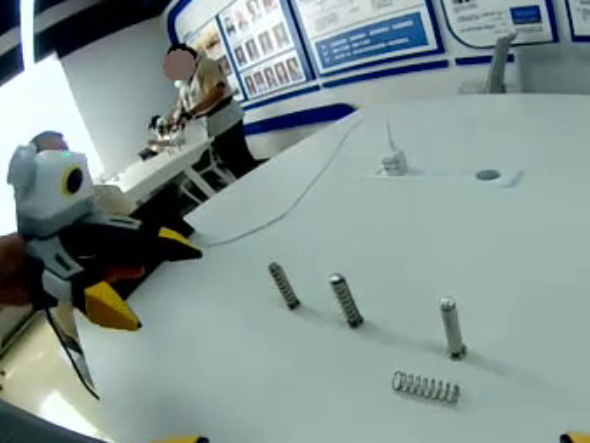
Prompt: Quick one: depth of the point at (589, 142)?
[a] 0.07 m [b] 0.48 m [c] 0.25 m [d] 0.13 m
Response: [b] 0.48 m

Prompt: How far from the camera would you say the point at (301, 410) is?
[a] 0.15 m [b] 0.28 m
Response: [b] 0.28 m

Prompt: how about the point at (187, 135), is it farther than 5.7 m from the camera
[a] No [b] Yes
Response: [a] No

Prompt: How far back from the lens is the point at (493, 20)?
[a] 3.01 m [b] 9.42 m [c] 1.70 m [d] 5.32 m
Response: [c] 1.70 m

